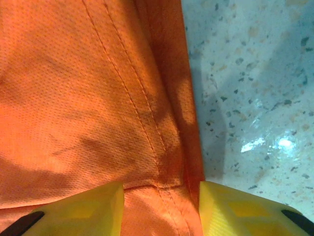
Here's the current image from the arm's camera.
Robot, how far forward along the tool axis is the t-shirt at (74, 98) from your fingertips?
0.7 inches
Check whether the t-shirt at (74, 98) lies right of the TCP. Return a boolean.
false
